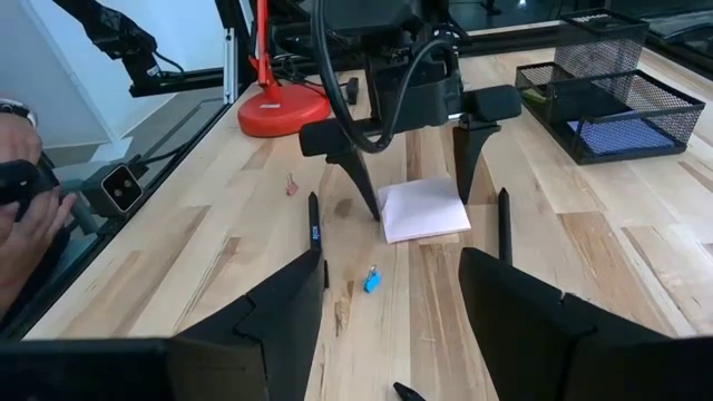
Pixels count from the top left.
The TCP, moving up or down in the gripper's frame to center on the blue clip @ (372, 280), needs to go 0.106 metres down.
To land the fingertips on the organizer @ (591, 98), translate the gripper 0.264 metres right, 0.019 metres up and 0.359 metres forward.
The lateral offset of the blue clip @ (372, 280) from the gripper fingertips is 0.006 metres left.
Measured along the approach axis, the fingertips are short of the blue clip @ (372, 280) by 0.153 metres.
